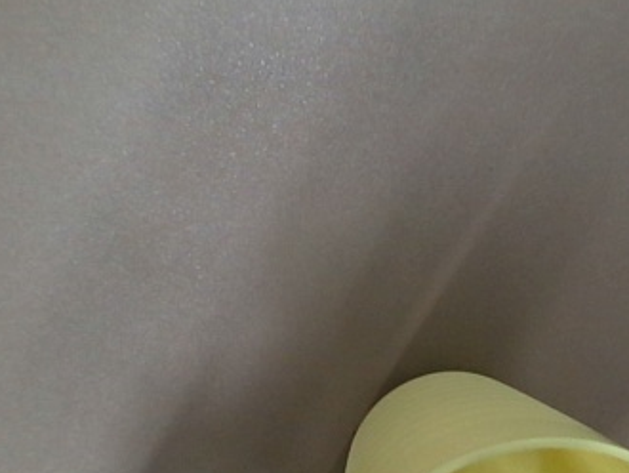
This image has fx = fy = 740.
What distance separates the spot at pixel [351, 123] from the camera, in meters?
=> 0.197 m.
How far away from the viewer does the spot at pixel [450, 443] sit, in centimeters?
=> 14.4 cm.
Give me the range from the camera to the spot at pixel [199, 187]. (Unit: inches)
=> 7.8 in.
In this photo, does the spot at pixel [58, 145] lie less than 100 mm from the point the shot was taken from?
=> No.
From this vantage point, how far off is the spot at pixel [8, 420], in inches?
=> 8.1 in.
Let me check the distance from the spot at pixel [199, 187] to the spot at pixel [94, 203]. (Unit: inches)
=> 1.1 in.
